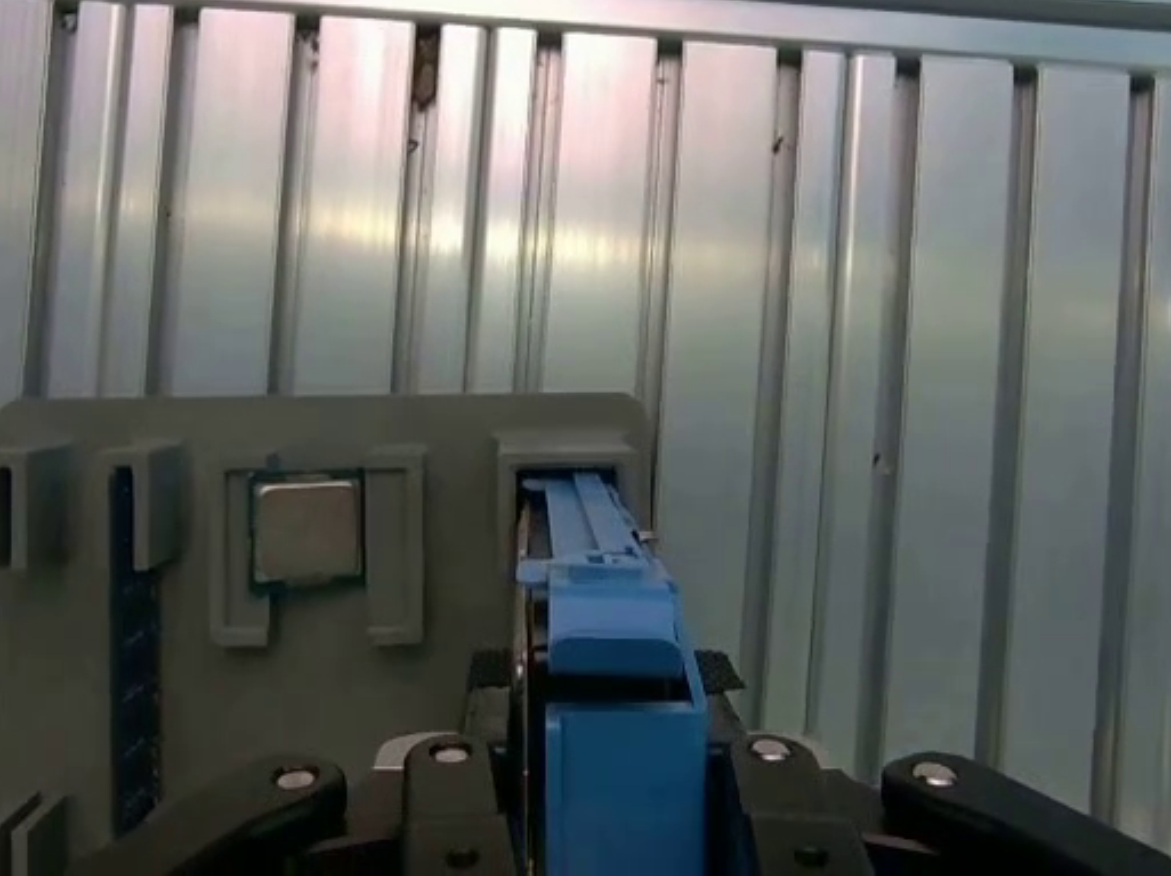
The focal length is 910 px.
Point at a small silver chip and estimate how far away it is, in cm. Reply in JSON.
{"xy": [307, 516], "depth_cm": 27.6}
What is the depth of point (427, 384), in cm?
29.4
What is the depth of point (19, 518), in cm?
26.1
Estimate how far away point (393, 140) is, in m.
0.296
